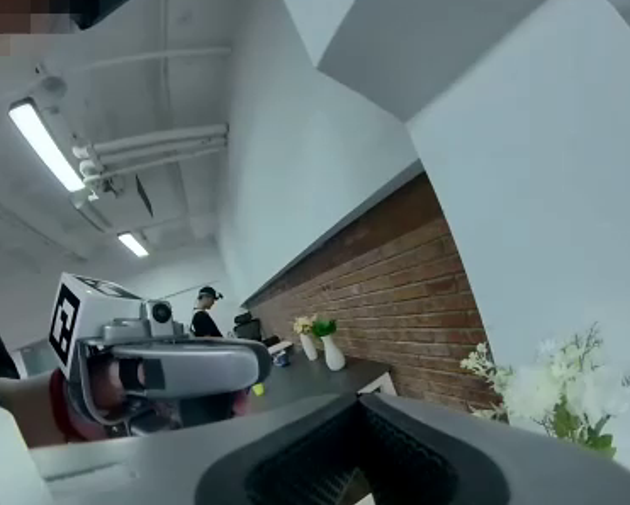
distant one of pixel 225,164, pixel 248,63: pixel 225,164
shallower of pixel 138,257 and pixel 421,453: pixel 421,453
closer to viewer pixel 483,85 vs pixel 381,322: pixel 483,85
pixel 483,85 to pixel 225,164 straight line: 2.58 m
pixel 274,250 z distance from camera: 1.76 m
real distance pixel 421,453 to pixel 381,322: 1.12 m
